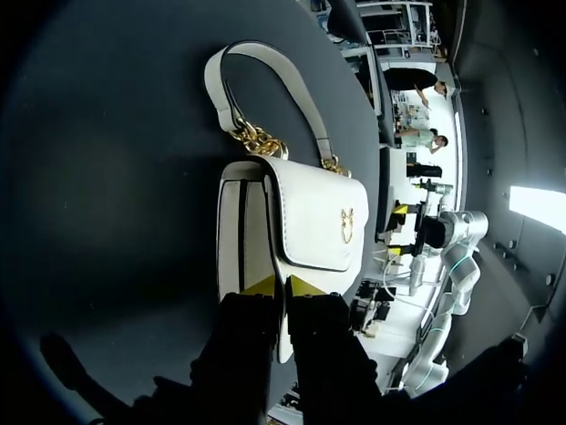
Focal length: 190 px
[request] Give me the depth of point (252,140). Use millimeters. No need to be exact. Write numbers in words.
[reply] one hundred twenty-six millimetres
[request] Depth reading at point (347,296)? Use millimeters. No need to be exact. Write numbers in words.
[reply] five hundred thirteen millimetres
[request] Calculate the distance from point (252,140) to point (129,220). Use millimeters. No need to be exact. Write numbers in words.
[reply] ninety-three millimetres
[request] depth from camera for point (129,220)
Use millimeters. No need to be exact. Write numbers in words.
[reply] seventy-five millimetres
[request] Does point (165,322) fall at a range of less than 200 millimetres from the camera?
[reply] yes
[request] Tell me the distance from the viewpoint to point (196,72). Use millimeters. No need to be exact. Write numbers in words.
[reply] eighty-nine millimetres
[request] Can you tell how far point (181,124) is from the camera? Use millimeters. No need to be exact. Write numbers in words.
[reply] ninety-two millimetres
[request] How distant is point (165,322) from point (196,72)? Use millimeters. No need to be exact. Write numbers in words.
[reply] one hundred sixty millimetres
